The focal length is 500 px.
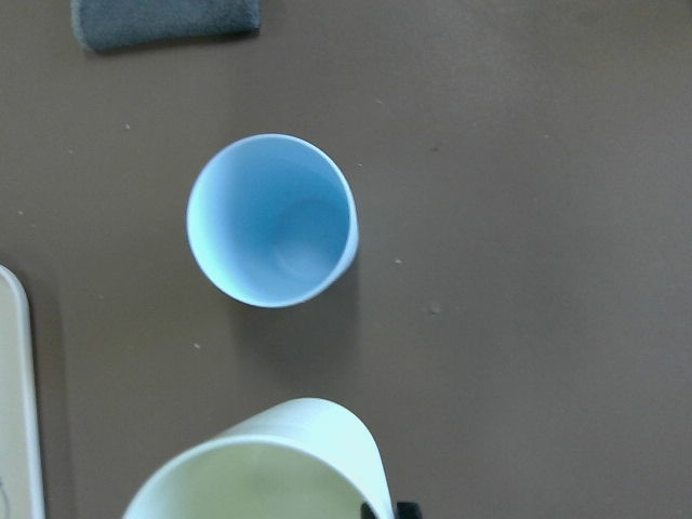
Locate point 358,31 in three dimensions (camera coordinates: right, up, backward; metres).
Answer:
(0.007, 0.138, -0.305)

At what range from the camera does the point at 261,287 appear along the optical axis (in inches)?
10.33

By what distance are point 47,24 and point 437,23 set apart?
0.867 ft

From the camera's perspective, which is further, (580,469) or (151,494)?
(580,469)

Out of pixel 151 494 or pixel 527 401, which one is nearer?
pixel 151 494

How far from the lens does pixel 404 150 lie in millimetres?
297

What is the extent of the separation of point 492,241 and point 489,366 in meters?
0.07

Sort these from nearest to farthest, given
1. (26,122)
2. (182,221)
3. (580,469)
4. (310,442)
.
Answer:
1. (310,442)
2. (580,469)
3. (182,221)
4. (26,122)

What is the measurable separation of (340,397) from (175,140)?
192mm

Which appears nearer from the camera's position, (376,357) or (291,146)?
(291,146)

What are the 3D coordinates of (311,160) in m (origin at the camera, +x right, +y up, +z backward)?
(-0.017, 0.047, -0.244)

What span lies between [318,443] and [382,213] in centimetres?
15.8

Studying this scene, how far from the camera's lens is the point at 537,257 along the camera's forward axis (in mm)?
281

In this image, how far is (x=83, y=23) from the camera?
32.2cm

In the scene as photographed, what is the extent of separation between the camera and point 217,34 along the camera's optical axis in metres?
0.32

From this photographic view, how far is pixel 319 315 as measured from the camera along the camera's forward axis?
30.0 cm

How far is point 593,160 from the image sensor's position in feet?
0.91

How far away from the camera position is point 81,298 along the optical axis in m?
0.33

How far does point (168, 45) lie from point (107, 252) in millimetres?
140

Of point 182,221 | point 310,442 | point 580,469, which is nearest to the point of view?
point 310,442

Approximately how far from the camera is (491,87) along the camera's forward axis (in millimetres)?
290

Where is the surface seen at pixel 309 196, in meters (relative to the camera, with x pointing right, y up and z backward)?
(-0.022, 0.037, -0.298)

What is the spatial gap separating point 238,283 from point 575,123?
20.5cm
